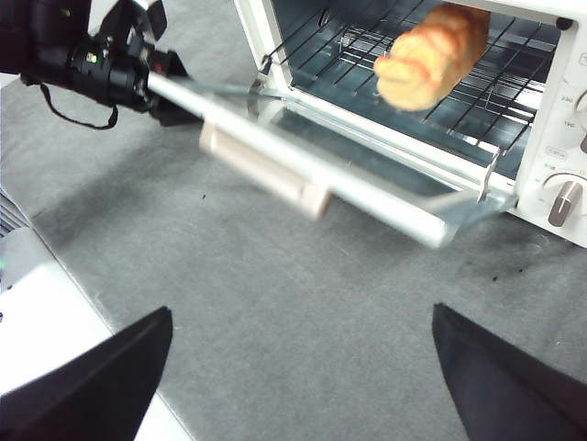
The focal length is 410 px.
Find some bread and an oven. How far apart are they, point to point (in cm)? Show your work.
Bread: pixel (433, 55), depth ≈ 31.9 cm
Oven: pixel (310, 130), depth ≈ 49.5 cm
Difference in the image plane ≈ 9.2 cm
Depth difference = 49.5 - 31.9 = 17.6 cm
Total distance = sqrt(difference in the image plane^2 + depth difference^2) = sqrt(9.2^2 + 17.6^2) = 19.9 cm
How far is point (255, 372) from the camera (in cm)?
34.6
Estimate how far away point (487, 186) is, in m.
0.348
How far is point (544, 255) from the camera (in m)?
0.349
